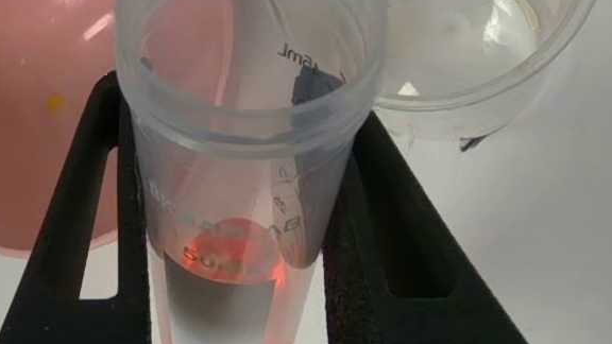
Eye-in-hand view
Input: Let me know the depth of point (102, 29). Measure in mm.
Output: Looks like 302 mm.
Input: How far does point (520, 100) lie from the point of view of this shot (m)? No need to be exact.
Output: Somewhere near 0.27 m.
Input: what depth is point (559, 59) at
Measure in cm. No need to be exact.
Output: About 27 cm.
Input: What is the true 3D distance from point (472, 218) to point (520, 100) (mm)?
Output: About 47 mm apart.
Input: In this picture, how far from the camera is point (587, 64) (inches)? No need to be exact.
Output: Estimated at 11 in.
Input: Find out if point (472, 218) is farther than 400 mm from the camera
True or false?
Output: false
